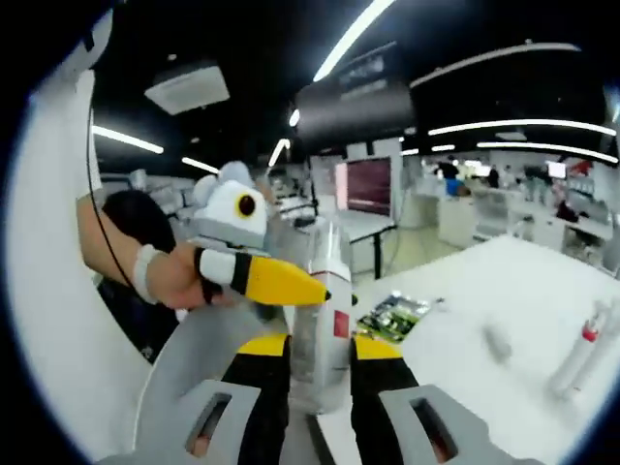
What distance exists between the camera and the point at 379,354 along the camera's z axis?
8.5 centimetres

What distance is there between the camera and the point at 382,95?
0.499 meters

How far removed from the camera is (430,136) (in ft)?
13.073

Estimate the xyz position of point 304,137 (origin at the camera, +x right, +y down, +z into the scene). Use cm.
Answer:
(-8.2, -48.7, 86.0)

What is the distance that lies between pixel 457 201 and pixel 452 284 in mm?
2325

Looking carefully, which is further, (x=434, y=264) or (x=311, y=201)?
(x=311, y=201)

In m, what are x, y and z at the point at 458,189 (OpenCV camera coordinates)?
(1.890, -0.736, 2.334)

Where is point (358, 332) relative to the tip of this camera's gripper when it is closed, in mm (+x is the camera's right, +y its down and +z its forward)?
(63, 128, 257)

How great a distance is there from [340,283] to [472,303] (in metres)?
0.469

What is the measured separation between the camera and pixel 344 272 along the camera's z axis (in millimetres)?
127

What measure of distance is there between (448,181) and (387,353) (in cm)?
312.5

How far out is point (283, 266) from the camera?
4.26 inches

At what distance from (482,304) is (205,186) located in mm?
593

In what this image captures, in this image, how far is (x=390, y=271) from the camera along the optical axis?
212.3 centimetres

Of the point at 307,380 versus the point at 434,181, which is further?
the point at 434,181

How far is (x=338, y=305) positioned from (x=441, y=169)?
4.838 metres

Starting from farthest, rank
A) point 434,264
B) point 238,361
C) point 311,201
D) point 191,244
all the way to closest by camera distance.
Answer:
1. point 311,201
2. point 434,264
3. point 191,244
4. point 238,361

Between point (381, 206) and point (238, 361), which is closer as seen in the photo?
point (238, 361)

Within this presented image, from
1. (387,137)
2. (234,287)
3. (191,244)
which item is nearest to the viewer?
(234,287)

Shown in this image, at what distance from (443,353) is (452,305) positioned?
0.164 metres

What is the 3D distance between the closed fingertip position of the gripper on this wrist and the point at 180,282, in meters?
0.160

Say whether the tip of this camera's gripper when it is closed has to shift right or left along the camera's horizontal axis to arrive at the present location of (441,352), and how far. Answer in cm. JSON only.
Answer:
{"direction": "right", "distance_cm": 20.4}

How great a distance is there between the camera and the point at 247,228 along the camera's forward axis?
197 mm

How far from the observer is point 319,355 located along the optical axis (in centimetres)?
9.0

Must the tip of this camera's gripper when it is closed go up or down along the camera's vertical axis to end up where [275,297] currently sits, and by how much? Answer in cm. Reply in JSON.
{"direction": "up", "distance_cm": 2.5}

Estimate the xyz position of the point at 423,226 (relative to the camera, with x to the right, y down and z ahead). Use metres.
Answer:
(1.796, -0.287, 3.328)

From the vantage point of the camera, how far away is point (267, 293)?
0.361ft
